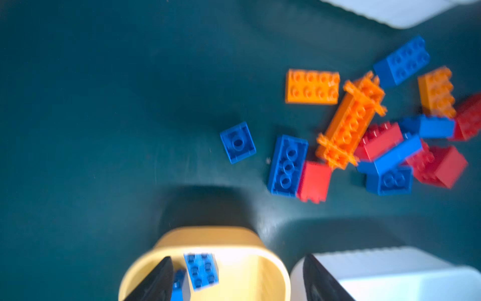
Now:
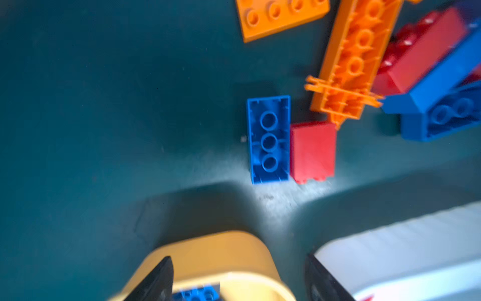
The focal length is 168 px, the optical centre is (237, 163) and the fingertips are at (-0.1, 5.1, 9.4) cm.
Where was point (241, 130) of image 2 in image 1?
[269, 155]
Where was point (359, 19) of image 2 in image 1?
[352, 113]
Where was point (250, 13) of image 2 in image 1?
[294, 88]
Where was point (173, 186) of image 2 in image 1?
[207, 181]
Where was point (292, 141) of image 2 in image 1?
[304, 171]
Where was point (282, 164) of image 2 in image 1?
[292, 185]
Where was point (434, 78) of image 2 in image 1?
[387, 158]
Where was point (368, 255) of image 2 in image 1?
[337, 265]
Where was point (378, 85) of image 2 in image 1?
[358, 152]
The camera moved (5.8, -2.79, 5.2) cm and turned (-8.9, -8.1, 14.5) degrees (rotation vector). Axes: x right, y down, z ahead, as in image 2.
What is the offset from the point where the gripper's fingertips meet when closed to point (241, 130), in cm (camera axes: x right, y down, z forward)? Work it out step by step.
Match in image 1: (269, 155)
Lens distortion: small
Corrected for the turn = (269, 155) rotated by (8.9, 8.1, -14.5) degrees = (289, 116)
Parallax in x = 289 − 241 = 48 px
Pixels from centre = 289 − 237 = 52 px
Depth = (focal length × move right − pixels from centre × move ahead) ÷ parallax = (168 × 5.8 − 52 × 5.2) ÷ 48 = (974.4 − 270.4) ÷ 48 = 704 ÷ 48 = 14.7 cm
Right of the camera ≈ 0.4 cm
Down from the camera ≈ -2.6 cm
From the fingertips = (right, down, depth) − fingertips = (0.4, -2.6, 14.7) − (-0.1, 5.1, 9.4) = (0.5, -7.7, 5.3) cm
Between the fingers? no
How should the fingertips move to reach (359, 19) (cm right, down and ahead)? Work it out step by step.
Match in image 1: (352, 113)
Lens distortion: small, but non-square pixels can throw off triangulation
Depth by eye ≈ 11.5 cm
Right of the camera ≈ 8.3 cm
Down from the camera ≈ -9.2 cm
From the fingertips = (right, down, depth) − fingertips = (8.3, -9.2, 11.5) − (-0.1, 5.1, 9.4) = (8.4, -14.3, 2.1) cm
Between the fingers? no
